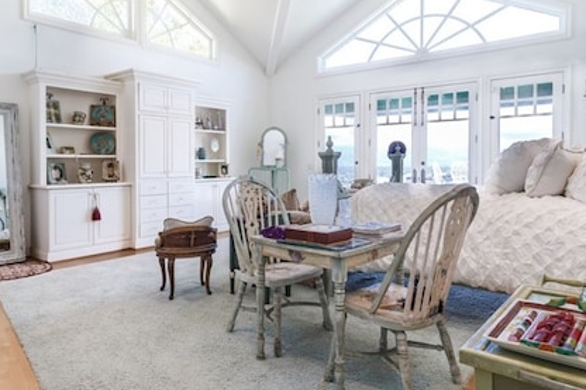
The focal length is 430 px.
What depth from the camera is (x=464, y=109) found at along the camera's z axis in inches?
235

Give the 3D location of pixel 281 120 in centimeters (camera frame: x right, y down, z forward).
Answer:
(-23, -137, 772)

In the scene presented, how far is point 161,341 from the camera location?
2.65 meters

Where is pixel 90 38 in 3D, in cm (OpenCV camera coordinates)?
(-262, -202, 529)

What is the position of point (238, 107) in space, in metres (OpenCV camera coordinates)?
(-0.95, -1.52, 7.31)

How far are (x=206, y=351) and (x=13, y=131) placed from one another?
3.69 metres

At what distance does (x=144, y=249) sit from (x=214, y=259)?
46.5 inches

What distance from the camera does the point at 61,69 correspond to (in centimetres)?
505

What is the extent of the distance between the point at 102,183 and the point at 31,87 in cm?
135

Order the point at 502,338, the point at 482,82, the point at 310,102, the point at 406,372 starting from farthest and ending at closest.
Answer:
1. the point at 310,102
2. the point at 482,82
3. the point at 406,372
4. the point at 502,338

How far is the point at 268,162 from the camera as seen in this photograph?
758cm

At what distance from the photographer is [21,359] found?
7.89ft

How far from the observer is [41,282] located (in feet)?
12.7

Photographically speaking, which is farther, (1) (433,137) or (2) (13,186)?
(1) (433,137)

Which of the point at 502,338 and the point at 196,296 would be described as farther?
the point at 196,296

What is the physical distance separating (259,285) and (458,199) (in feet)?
3.74

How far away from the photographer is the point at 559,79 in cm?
529

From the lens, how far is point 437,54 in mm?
6077

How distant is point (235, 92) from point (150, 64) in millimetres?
1678

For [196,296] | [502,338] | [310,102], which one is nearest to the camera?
[502,338]

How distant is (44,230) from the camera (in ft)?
15.4

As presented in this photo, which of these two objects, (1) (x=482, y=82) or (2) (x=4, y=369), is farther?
(1) (x=482, y=82)

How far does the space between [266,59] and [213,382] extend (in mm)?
6206
